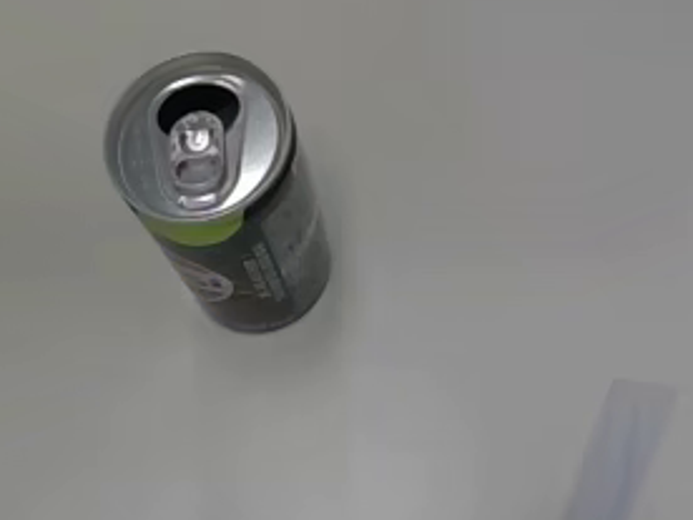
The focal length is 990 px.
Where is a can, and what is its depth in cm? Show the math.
Pixel: (219, 167)
Endpoints: (152, 230), (302, 154)
Apparent size = √((302 - 152)² + (230 - 154)²) = 168 px
Actual size ≈ 4.6 cm
Depth = focal length × actual size / apparent size = 990 × 4.6 / 168 = 27.1 cm
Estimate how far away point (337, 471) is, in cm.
33.8
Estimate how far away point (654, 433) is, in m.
0.322
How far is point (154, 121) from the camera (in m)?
0.274
